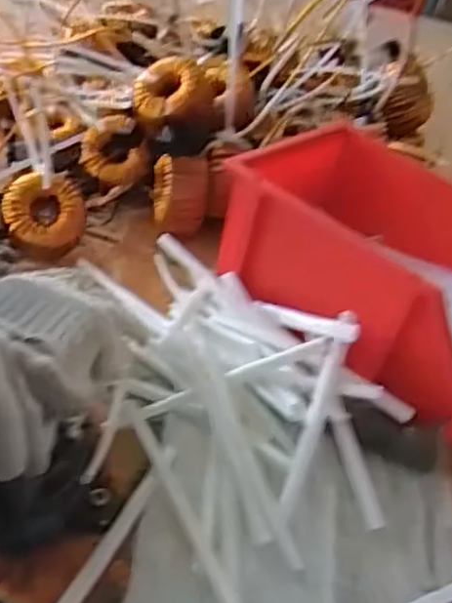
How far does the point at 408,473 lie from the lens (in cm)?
48.2

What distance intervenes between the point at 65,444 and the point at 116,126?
37.9 centimetres

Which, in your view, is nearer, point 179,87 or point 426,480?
point 426,480

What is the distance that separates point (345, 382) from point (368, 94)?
42.5 centimetres

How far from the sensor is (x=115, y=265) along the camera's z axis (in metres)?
0.618

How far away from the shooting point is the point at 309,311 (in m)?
0.518

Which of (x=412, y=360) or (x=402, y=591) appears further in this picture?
(x=412, y=360)

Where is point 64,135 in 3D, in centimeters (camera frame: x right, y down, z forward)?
(-16.3, -16.6, 68.8)

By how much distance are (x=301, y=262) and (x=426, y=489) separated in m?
0.185

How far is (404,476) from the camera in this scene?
480 mm

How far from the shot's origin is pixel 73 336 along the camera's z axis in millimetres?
365

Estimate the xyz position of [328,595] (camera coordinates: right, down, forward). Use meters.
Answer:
(0.060, 0.174, 0.392)

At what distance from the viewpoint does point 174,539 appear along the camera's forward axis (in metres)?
0.399

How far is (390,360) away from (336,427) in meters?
0.058

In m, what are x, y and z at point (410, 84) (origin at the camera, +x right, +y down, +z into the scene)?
(0.193, -0.228, 0.781)

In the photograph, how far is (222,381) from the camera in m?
0.476

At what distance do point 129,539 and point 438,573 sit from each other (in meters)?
0.194

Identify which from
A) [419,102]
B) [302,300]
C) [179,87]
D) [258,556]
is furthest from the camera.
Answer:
[419,102]

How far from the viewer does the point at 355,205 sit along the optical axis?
1.870 feet

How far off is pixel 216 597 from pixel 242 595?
1.6cm

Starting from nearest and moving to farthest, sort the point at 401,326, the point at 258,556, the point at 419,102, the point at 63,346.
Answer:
1. the point at 63,346
2. the point at 258,556
3. the point at 401,326
4. the point at 419,102

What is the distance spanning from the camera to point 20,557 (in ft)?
1.240

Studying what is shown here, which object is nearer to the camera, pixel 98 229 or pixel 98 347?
pixel 98 347
